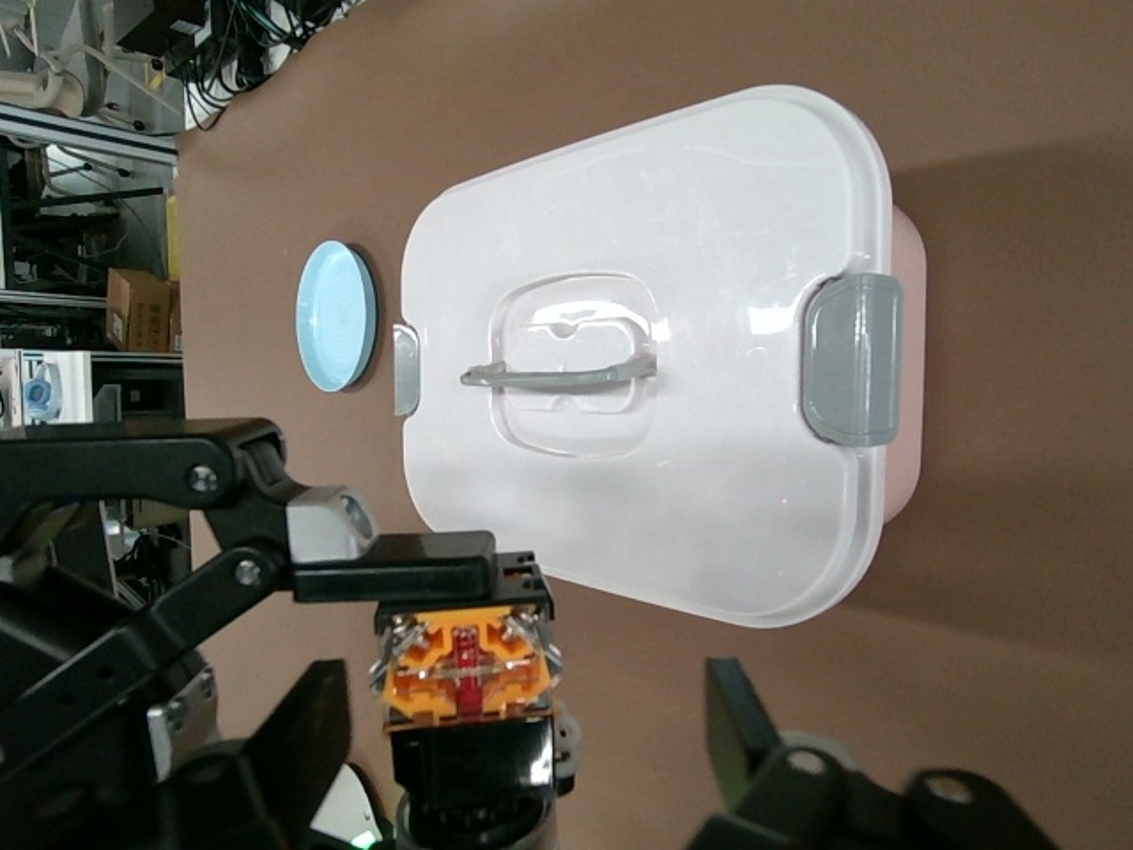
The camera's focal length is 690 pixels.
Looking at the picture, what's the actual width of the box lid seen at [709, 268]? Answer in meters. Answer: 0.303m
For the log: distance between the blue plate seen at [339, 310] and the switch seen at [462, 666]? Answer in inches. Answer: 29.5in
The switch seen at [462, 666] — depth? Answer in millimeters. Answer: 165mm
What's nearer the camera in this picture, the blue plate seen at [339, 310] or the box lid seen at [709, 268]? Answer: the box lid
